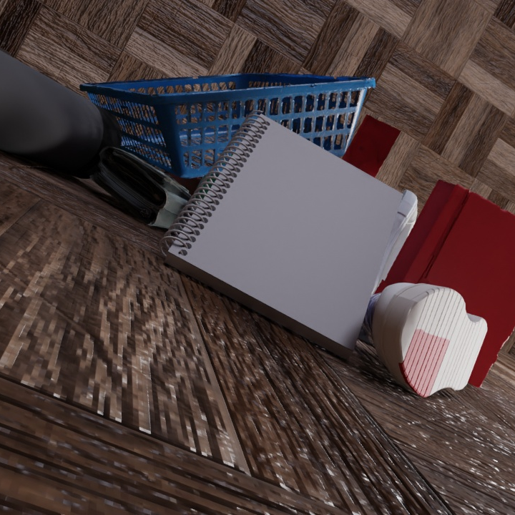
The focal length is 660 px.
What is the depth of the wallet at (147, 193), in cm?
72.3
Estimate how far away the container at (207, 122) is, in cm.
81.1
